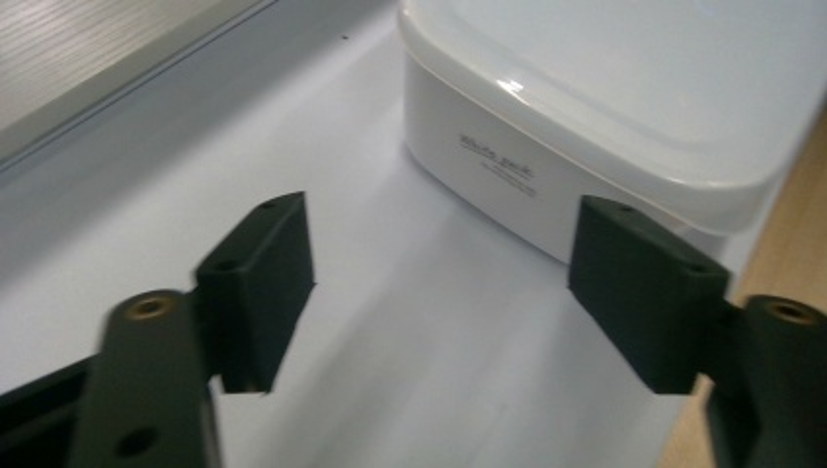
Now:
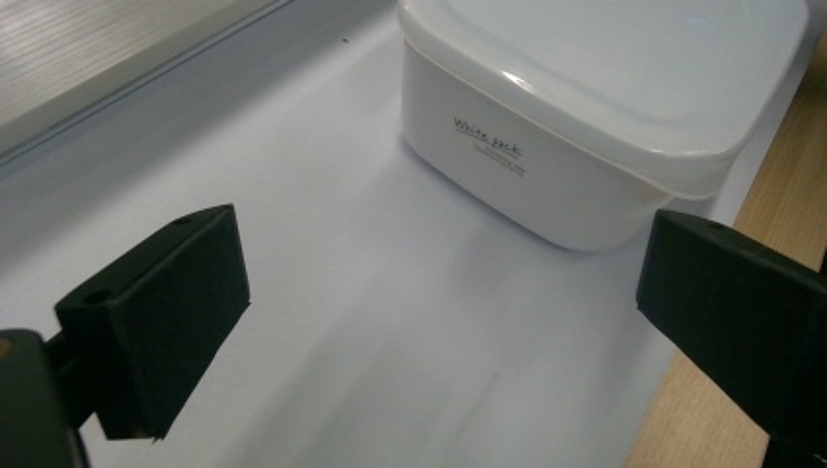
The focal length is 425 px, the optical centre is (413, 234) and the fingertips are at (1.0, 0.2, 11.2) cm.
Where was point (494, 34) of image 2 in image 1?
[502, 44]
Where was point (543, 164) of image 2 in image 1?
[554, 187]
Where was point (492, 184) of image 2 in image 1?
[500, 201]
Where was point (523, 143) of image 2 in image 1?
[534, 164]
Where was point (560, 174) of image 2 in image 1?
[573, 197]
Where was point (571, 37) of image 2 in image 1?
[586, 46]
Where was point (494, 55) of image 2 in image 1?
[502, 69]
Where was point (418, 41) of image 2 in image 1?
[419, 53]
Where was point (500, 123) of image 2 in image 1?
[508, 143]
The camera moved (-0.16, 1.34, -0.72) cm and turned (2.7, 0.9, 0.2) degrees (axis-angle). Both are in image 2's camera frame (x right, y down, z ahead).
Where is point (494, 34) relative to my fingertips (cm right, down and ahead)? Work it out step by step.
Same point in image 1: (502, 44)
Lens distortion: small
Corrected for the turn = (502, 44) rotated by (-2.7, -0.9, -0.2) degrees = (493, 68)
Shift in y = 68 − 34 = 34 px
Pixels from centre = 68 − 234 = -166 px
Depth = (focal length × move down − pixels from centre × move ahead) / shift = (425 × 1.34 − (-166) × (-0.72)) / 34 = (569.5 − 119.52) / 34 = 449.98 / 34 = 13.2 cm
Right of the camera = (x − centre x) × depth / focal length = (494 − 413) × 13.2 / 425 = 2.5 cm
Down from the camera = (y − centre y) × depth / focal length = (34 − 234) × 13.2 / 425 = -6.2 cm
Offset = (right, down, depth) − fingertips = (2.5, -6.2, 13.2) − (1.0, 0.2, 11.2) = (1.5, -6.4, 2.0) cm
Between the fingers? no
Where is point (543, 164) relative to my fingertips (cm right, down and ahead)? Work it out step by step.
Same point in image 1: (554, 187)
Lens distortion: small
Corrected for the turn = (554, 187) rotated by (-2.7, -0.9, -0.2) degrees = (546, 207)
Shift in y = 207 − 164 = 43 px
Pixels from centre = 207 − 234 = -27 px
Depth = (focal length × move down − pixels from centre × move ahead) / shift = (425 × 1.34 − (-27) × (-0.72)) / 43 = (569.5 − 19.44) / 43 = 550.06 / 43 = 12.8 cm
Right of the camera = (x − centre x) × depth / focal length = (543 − 413) × 12.8 / 425 = 3.9 cm
Down from the camera = (y − centre y) × depth / focal length = (164 − 234) × 12.8 / 425 = -2.1 cm
Offset = (right, down, depth) − fingertips = (3.9, -2.1, 12.8) − (1.0, 0.2, 11.2) = (2.9, -2.3, 1.6) cm
Between the fingers? no
